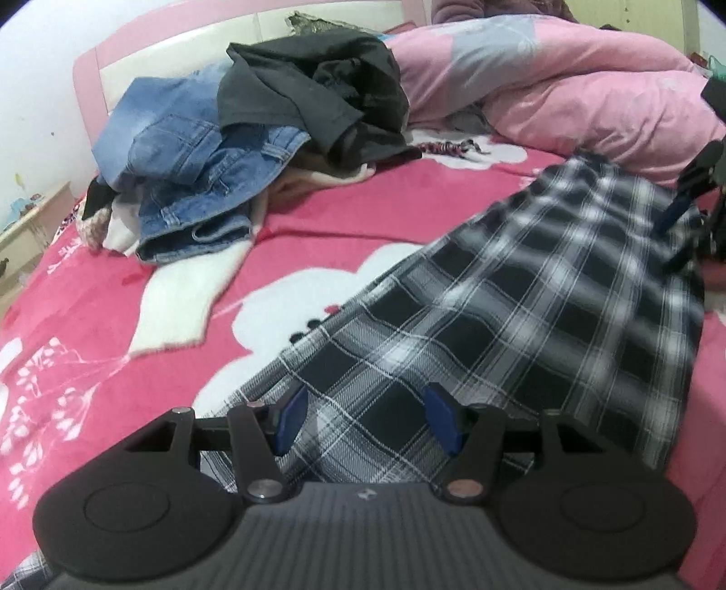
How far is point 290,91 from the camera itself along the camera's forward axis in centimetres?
36.2

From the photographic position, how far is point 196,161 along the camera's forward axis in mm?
337

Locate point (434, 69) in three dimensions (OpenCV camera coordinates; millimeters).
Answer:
(114, -390, 439)

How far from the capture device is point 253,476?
65 millimetres

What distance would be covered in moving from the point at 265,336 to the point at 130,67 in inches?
49.31

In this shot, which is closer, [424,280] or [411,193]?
[424,280]

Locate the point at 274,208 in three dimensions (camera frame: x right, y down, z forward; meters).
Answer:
(-0.108, -0.124, 0.390)

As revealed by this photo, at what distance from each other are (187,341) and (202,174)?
22.4 cm

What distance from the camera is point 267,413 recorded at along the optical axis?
104mm

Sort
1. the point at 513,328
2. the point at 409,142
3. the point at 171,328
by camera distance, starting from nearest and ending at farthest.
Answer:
the point at 513,328 → the point at 171,328 → the point at 409,142

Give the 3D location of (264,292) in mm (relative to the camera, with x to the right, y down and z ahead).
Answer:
(-84, -16, 279)

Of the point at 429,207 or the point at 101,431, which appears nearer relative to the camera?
the point at 101,431

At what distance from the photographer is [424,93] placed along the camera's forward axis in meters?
0.478

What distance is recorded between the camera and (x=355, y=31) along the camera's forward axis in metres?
0.388

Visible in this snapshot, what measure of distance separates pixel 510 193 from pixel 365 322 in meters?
0.259

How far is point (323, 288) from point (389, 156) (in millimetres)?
275

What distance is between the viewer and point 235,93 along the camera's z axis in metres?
0.337

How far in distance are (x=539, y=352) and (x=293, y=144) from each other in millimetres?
326

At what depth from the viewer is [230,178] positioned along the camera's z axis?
35.1cm

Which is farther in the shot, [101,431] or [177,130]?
[177,130]

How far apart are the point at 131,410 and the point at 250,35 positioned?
1.283m

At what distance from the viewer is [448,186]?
0.382 m

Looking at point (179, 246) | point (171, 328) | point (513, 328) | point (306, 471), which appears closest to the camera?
point (306, 471)
